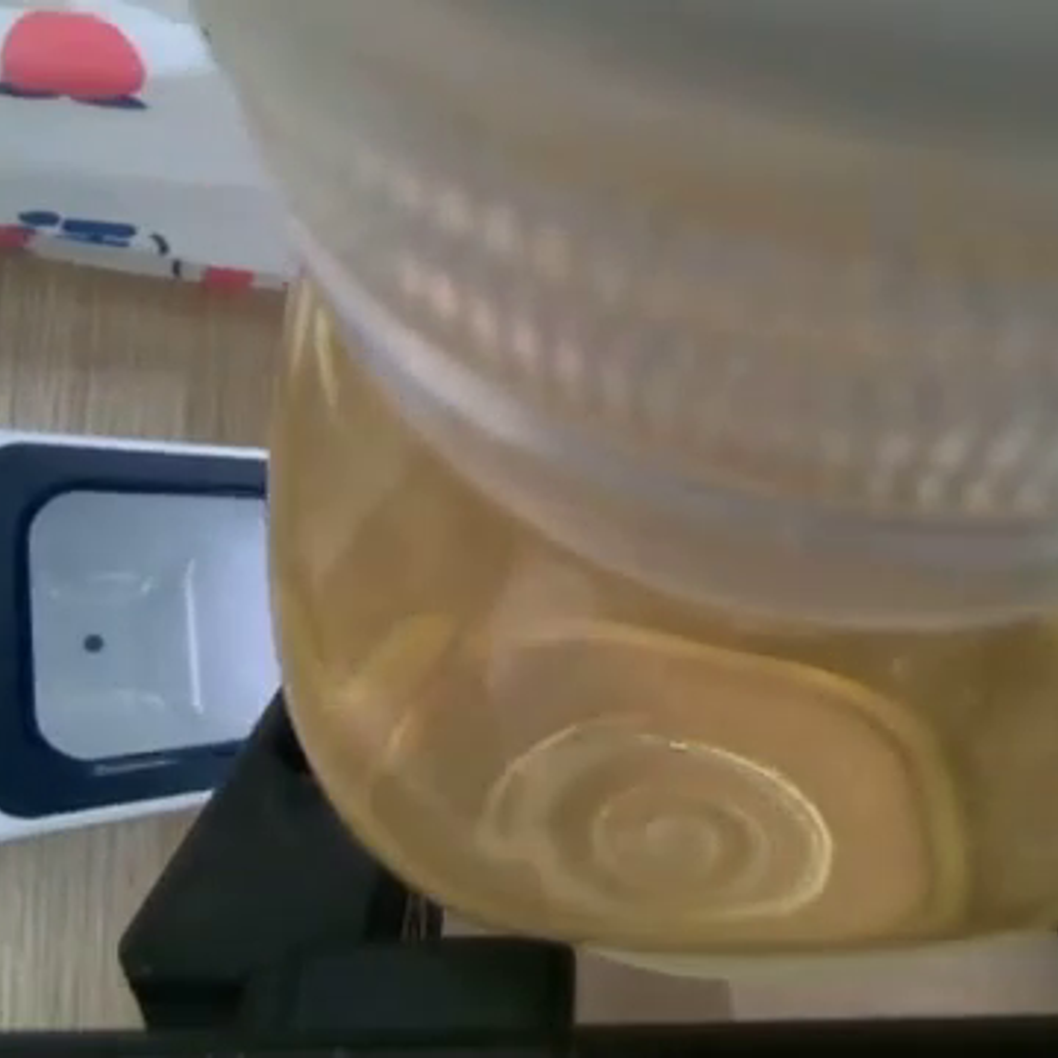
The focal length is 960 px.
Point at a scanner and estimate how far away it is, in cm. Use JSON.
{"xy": [30, 636], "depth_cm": 21.8}
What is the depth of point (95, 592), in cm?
23.3
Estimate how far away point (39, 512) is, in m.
0.228
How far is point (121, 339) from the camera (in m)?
0.318
